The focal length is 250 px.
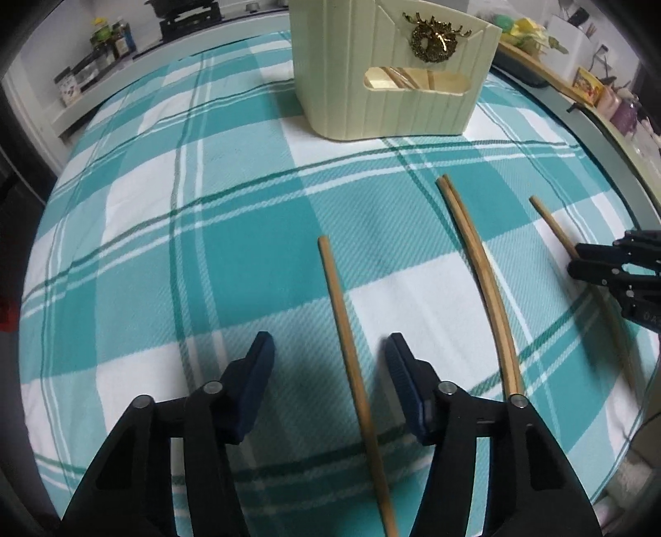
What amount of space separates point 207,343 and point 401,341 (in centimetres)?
9.7

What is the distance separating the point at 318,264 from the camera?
0.456 ft

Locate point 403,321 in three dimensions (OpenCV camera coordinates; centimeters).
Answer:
(3.9, 2.5, 12.5)

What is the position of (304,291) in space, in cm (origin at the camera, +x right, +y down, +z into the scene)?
(-1.3, 0.9, 13.2)

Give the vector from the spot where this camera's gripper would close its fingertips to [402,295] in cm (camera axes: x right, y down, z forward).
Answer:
(3.9, -2.3, 0.0)

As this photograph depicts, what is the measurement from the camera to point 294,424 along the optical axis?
0.342 ft

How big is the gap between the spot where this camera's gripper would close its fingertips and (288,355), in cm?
2.3

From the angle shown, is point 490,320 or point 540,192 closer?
point 490,320

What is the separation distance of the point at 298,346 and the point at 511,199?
197mm

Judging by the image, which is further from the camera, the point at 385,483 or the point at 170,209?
the point at 170,209

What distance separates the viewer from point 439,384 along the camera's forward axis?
0.077 meters

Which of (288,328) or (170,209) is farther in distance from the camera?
(170,209)

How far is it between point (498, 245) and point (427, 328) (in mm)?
83

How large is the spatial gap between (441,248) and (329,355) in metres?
0.090

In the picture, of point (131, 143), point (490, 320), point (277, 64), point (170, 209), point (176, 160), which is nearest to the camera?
point (490, 320)

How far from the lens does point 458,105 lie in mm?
163

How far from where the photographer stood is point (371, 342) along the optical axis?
0.398 feet

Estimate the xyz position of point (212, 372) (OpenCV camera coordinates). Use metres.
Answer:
(-0.059, 0.050, 0.114)

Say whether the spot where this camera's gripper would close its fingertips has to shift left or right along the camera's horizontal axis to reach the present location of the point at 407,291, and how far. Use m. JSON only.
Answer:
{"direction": "right", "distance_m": 0.042}

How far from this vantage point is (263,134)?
19.0 cm

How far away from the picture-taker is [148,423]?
5.2 centimetres

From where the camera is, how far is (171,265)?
0.138 metres

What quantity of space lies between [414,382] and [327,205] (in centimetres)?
11.5

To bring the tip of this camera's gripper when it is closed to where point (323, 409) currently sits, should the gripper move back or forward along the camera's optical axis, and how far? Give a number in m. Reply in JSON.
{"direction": "back", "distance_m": 0.022}

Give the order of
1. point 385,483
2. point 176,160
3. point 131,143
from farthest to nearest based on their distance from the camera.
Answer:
point 131,143 > point 176,160 > point 385,483

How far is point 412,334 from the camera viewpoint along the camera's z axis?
12.2 centimetres

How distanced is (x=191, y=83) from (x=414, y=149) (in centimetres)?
34.3
